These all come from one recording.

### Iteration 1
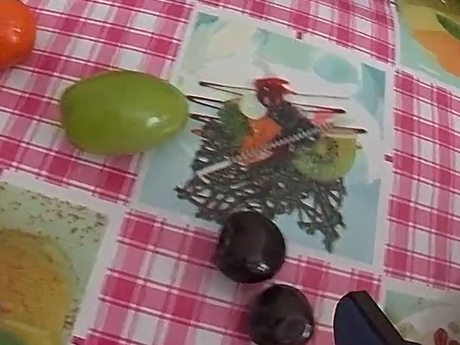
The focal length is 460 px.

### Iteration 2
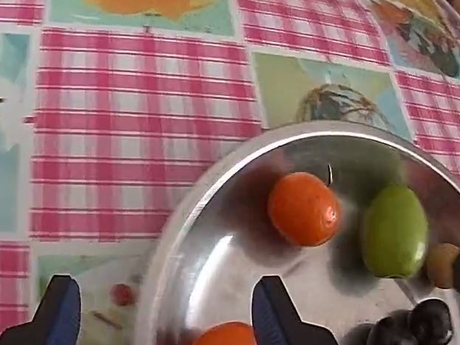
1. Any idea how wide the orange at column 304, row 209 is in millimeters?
39 mm
